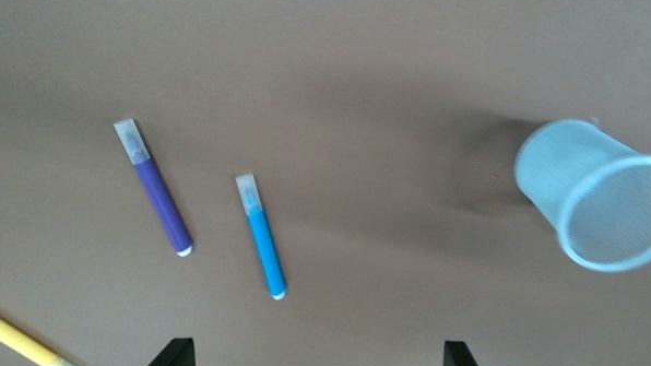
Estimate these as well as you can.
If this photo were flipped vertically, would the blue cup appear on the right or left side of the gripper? Right.
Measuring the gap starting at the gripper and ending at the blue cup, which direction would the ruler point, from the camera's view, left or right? Right.
